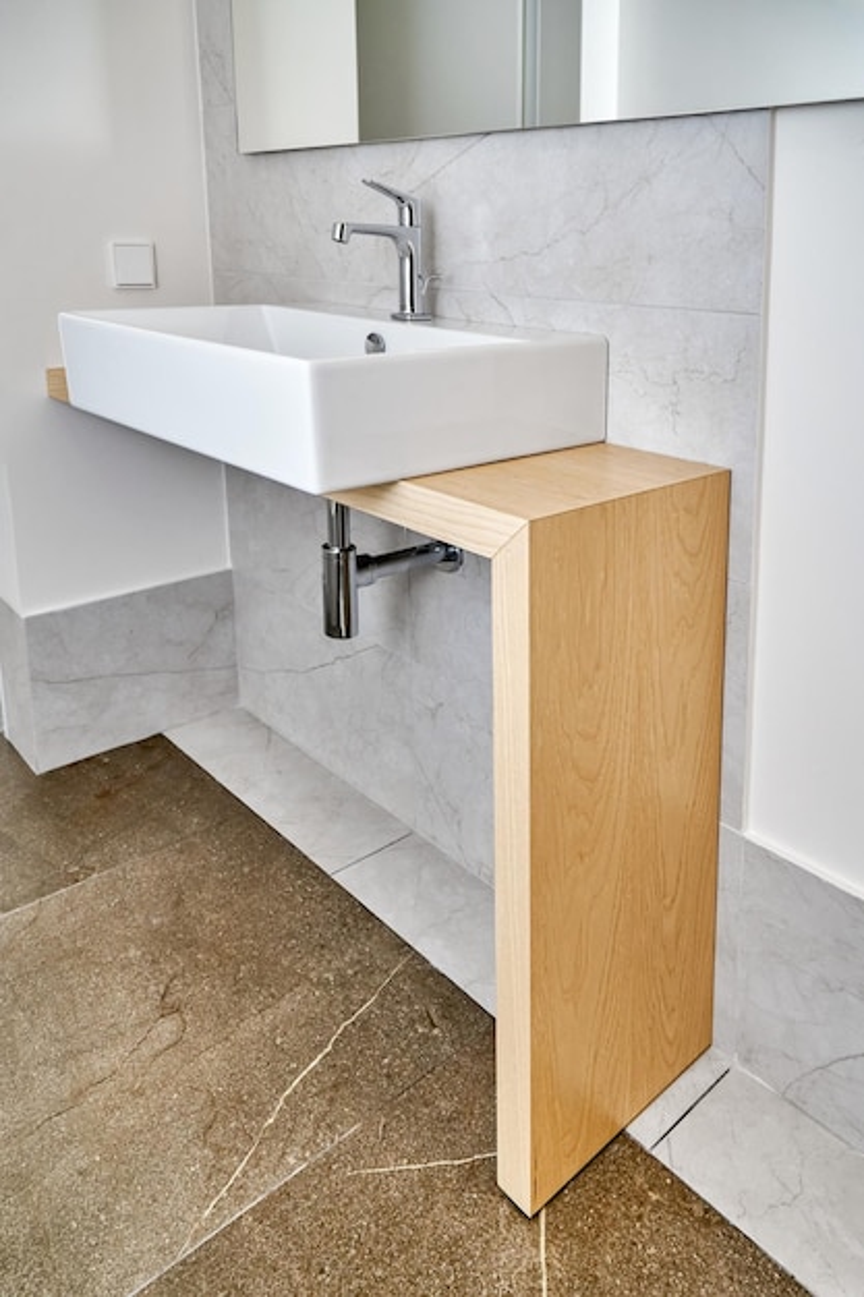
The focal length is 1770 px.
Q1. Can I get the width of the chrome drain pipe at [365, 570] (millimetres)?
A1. 180 millimetres

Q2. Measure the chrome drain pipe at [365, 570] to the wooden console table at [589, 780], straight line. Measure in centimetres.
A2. 52.9 centimetres

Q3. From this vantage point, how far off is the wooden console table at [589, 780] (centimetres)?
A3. 189.7 centimetres

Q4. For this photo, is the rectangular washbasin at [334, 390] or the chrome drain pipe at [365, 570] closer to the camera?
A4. the rectangular washbasin

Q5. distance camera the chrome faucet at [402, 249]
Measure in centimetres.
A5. 227.4 centimetres

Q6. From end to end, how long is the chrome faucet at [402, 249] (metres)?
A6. 0.186 metres

